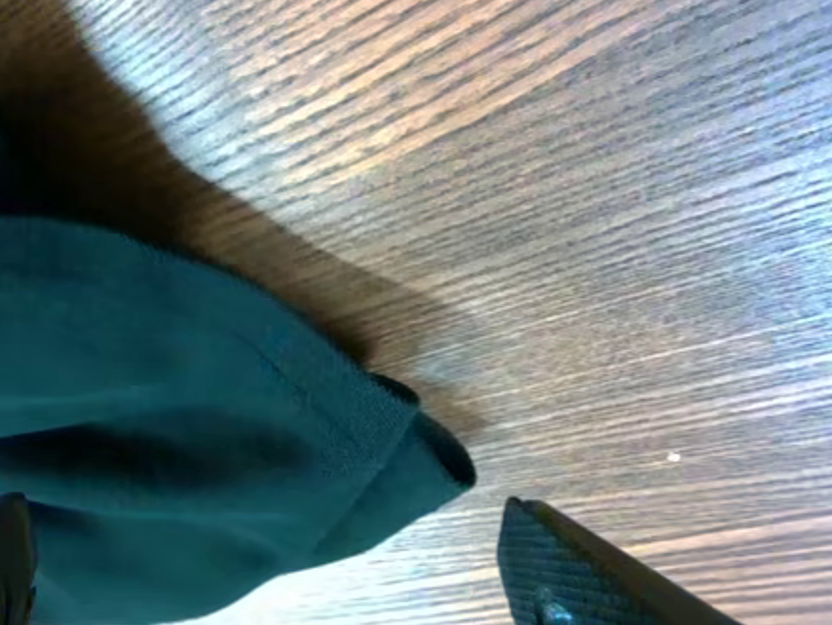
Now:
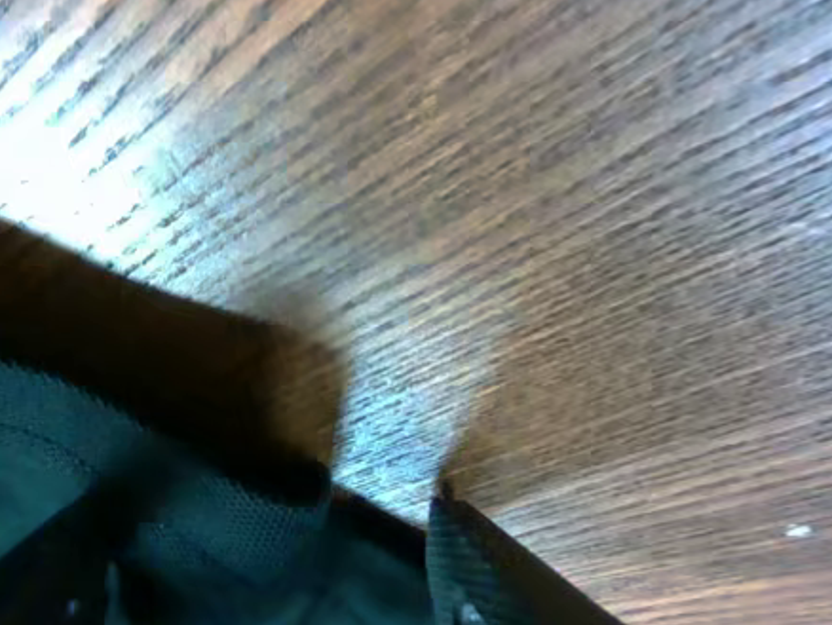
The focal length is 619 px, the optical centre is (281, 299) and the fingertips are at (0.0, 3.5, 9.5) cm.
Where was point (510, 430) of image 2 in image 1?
[521, 374]
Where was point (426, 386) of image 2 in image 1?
[477, 340]
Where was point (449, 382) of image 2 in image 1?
[491, 339]
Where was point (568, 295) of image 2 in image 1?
[572, 297]
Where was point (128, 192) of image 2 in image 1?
[328, 196]
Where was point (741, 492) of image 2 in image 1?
[647, 429]
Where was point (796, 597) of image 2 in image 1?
[669, 501]
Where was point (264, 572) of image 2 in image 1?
[370, 441]
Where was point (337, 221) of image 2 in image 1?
[452, 234]
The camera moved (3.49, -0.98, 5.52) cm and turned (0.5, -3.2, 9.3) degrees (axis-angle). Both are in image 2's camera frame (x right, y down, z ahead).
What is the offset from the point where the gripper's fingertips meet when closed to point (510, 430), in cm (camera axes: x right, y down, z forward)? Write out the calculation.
Match in image 1: (521, 374)
Lens distortion: small
Corrected for the turn = (521, 374) rotated by (-0.5, 3.2, -9.3) degrees = (572, 338)
Disparity in y = 338 − 430 = -92 px
Pixels from centre = 338 − 299 = 39 px
Depth = (focal length × move down − pixels from centre × move ahead) / disparity = (619 × (-0.98) − 39 × 5.52) / (-92) = (-606.62 − 215.28) / (-92) = -821.9 / (-92) = 8.9 cm
Right of the camera = (x − centre x) × depth / focal length = (510 − 281) × 8.9 / 619 = 3.3 cm
Down from the camera = (y − centre y) × depth / focal length = (430 − 299) × 8.9 / 619 = 1.9 cm
Offset = (right, down, depth) − fingertips = (3.3, 1.9, 8.9) − (0.0, 3.5, 9.5) = (3.3, -1.6, -0.6) cm
Between the fingers? maybe
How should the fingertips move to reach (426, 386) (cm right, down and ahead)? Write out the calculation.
Match in image 1: (477, 340)
Lens distortion: small
Corrected for the turn = (477, 340) rotated by (-0.5, 3.2, -9.3) degrees = (520, 311)
Disparity in x = 520 − 426 = 94 px
Pixels from centre = 520 − 281 = 239 px
Depth = (focal length × move right − pixels from centre × move ahead) / disparity = (619 × 3.49 − 239 × 5.52) / 94 = (2160.31 − 1319.28) / 94 = 841.03 / 94 = 8.9 cm
Right of the camera = (x − centre x) × depth / focal length = (426 − 281) × 8.9 / 619 = 2.1 cm
Down from the camera = (y − centre y) × depth / focal length = (386 − 299) × 8.9 / 619 = 1.3 cm
Offset = (right, down, depth) − fingertips = (2.1, 1.3, 8.9) − (0.0, 3.5, 9.5) = (2.1, -2.2, -0.6) cm
Between the fingers? no
